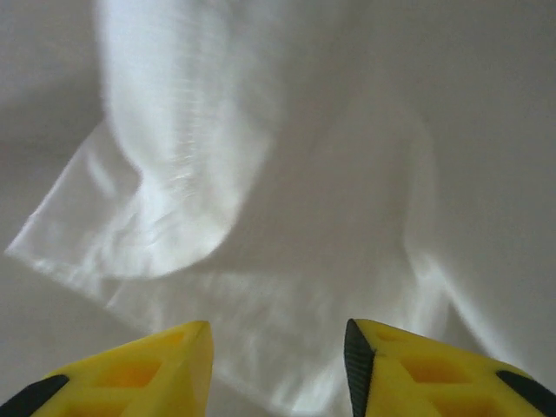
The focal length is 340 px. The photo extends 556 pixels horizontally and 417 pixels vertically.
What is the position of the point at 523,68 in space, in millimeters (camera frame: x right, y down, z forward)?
(129, -73, 175)

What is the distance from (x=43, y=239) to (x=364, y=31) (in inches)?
8.74

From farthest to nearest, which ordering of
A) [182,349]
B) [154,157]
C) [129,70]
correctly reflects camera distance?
[129,70]
[154,157]
[182,349]

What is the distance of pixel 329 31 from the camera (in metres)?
0.218

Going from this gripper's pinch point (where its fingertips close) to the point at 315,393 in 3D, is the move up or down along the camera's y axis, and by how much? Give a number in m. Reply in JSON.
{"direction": "down", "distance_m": 0.031}

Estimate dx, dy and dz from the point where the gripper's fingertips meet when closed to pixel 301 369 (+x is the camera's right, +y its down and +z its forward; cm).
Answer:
(0.9, 2.5, 3.4)

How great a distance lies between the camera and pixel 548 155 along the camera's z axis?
150mm

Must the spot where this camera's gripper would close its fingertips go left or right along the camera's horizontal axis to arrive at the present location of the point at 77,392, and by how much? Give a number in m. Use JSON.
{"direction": "left", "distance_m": 0.036}

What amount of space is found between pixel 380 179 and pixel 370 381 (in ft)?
0.348

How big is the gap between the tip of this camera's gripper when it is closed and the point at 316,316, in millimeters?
46

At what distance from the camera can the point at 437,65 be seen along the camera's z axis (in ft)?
0.614

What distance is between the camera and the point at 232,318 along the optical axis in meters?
0.141

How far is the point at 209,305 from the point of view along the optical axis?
0.146 metres

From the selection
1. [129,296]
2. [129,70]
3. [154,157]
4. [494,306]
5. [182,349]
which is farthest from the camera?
[129,70]

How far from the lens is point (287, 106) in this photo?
7.60 inches

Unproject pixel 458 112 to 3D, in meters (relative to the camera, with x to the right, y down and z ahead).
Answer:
(0.092, -0.049, 0.170)

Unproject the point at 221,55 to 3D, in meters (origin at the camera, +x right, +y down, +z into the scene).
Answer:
(-0.035, -0.103, 0.227)

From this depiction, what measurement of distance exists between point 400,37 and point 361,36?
23mm

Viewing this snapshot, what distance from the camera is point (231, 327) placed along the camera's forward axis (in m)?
0.139

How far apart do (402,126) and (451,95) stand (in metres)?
0.032

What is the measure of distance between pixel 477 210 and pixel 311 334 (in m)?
0.087

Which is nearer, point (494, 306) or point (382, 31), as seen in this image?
point (494, 306)

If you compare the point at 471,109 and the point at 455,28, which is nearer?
the point at 471,109

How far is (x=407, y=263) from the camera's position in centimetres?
13.9

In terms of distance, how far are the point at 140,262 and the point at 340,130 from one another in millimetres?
120

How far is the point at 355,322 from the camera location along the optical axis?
3.38 inches
